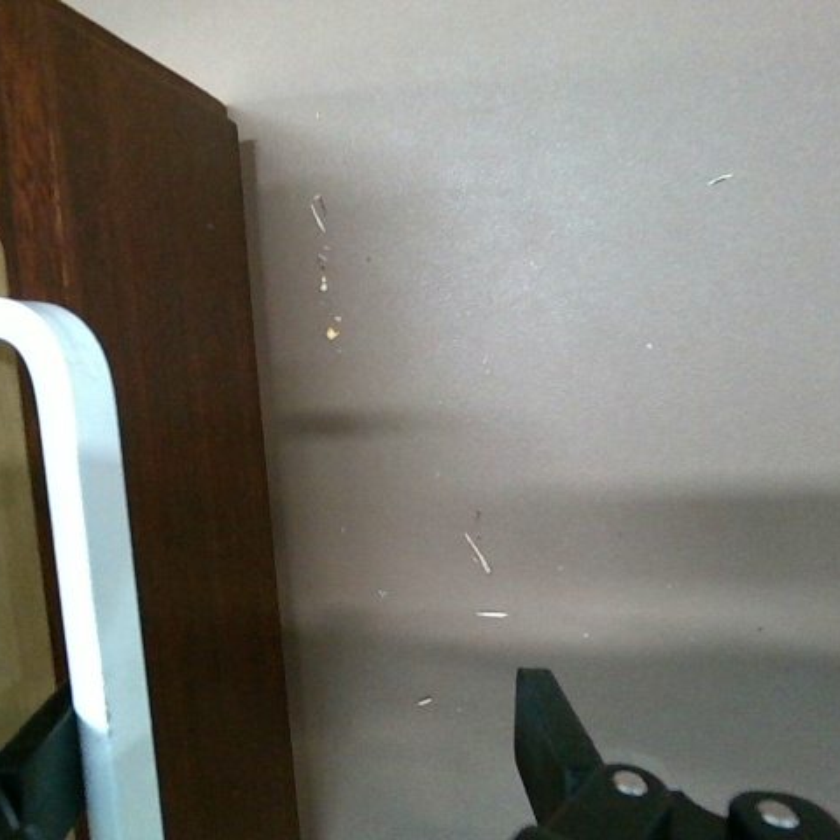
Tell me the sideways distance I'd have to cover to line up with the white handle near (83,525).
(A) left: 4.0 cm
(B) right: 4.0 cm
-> (A) left: 4.0 cm
